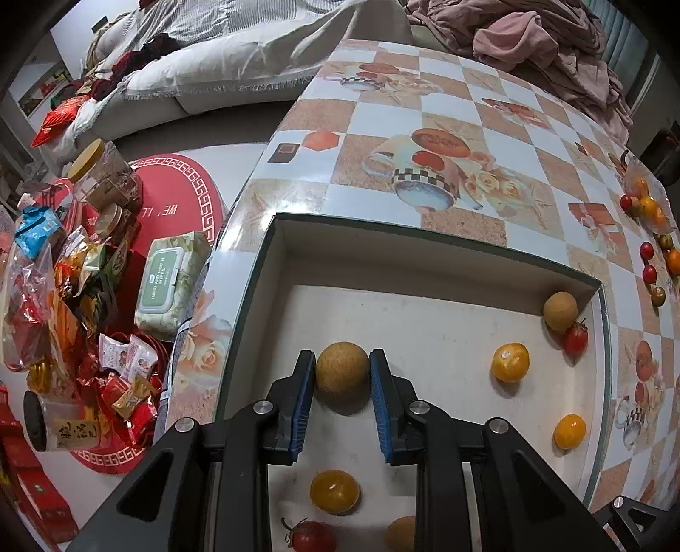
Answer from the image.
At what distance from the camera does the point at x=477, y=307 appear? 14.0 cm.
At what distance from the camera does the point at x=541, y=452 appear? 10.3 cm.
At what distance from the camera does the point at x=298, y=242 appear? 14.2 cm.
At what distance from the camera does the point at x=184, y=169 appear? 46.7 cm.
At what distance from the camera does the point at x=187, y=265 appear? 31.5 cm.
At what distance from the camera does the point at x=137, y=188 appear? 42.9 cm.
